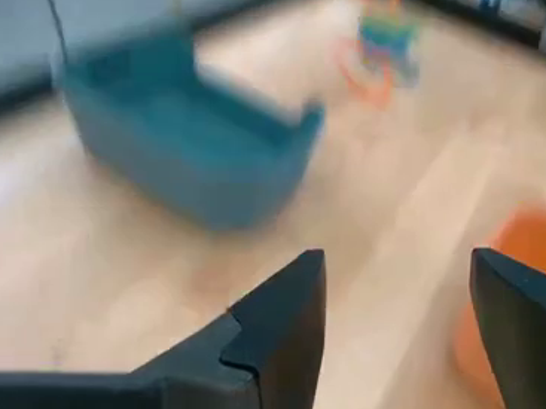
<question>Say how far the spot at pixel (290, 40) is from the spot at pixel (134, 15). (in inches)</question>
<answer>It comes to 83.3 in.</answer>
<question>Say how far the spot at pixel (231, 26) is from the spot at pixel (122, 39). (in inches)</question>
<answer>It comes to 7.4 in.</answer>
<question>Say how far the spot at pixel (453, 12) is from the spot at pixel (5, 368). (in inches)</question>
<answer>It comes to 23.6 in.</answer>
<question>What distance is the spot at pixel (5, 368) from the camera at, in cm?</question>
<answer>Roughly 23.1 cm.</answer>
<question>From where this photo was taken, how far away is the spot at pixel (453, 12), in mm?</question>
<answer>I'd say 597 mm.</answer>
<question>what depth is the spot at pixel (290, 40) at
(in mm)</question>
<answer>Maybe 494 mm.</answer>
